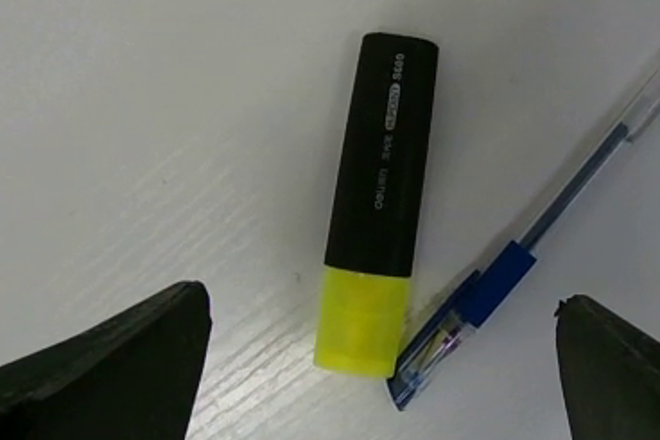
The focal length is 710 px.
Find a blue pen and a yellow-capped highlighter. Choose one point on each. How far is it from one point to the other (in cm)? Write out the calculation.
Blue pen: pixel (485, 290), depth ≈ 22.3 cm
Yellow-capped highlighter: pixel (368, 259), depth ≈ 21.4 cm
Gap across the image ≈ 3.8 cm
Depth gap = 22.3 − 21.4 = 0.9 cm
Total distance = √(gap across the image² + depth gap²) = √(3.8² + 0.9²) = 3.9 cm
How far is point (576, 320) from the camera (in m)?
0.132
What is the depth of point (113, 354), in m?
0.104
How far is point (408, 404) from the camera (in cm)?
23.4
